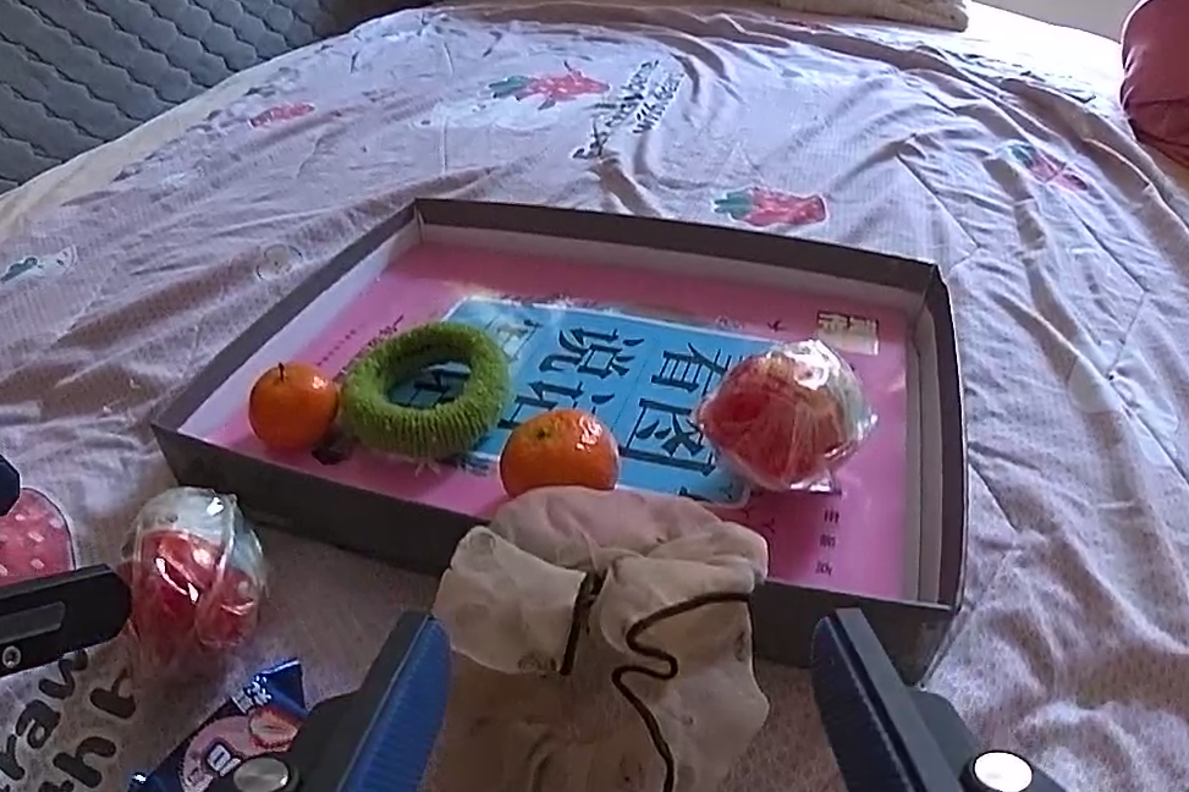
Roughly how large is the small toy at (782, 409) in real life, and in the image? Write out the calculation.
Physical size ≈ 4.7 cm
Opposite edges: (736, 363), (837, 464)
Size in the image = √((837 - 736)² + (464 - 363)²) = 143 px
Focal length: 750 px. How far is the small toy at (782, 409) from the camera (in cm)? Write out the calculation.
Depth = focal length × physical size / size in the image = 750 × 4.7 / 143 = 24.7 cm
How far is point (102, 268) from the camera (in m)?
0.421
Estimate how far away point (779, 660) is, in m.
0.221
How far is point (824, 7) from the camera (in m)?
1.041
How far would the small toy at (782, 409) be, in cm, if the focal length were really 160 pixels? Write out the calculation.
Depth = focal length × physical size / size in the image = 160 × 4.7 / 143 = 5.3 cm
